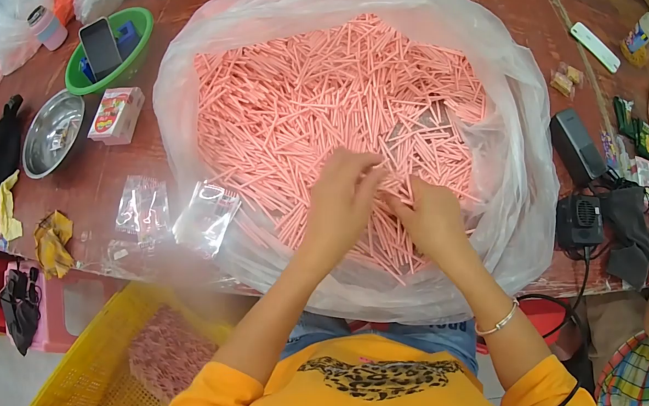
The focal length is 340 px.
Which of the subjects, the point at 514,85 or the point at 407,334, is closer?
the point at 514,85

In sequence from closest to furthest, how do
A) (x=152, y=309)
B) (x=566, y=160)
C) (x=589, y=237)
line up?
(x=589, y=237) < (x=566, y=160) < (x=152, y=309)

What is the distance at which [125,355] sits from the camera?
833mm

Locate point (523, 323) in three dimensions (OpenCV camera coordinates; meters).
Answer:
(0.228, 0.138, 0.320)

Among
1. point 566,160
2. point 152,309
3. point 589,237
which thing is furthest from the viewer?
point 152,309

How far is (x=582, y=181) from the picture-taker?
1.513ft

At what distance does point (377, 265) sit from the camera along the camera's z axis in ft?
1.47

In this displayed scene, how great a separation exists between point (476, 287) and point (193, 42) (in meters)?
0.46

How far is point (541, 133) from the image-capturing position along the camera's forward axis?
1.322 feet

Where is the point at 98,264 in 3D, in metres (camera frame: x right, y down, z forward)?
(-0.403, 0.104, 0.492)

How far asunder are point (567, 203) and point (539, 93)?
17.5 centimetres

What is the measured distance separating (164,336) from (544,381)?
967 mm

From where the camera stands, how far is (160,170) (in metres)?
0.53

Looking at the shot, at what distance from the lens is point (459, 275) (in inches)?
13.58

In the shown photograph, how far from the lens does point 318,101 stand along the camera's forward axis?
508mm

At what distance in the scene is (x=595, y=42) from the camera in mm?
541

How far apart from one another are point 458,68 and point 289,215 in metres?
0.37

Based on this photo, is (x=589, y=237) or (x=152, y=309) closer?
(x=589, y=237)

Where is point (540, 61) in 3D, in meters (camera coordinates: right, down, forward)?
(0.445, -0.301, 0.547)

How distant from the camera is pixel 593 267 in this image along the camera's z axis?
1.410 ft

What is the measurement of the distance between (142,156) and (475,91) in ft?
1.96

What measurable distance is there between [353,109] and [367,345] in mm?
347
